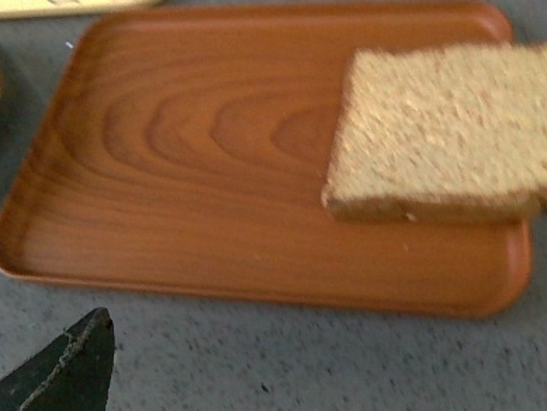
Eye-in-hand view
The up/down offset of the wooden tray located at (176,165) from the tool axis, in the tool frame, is 3.5 in down.
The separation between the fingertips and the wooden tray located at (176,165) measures 10.7 in.
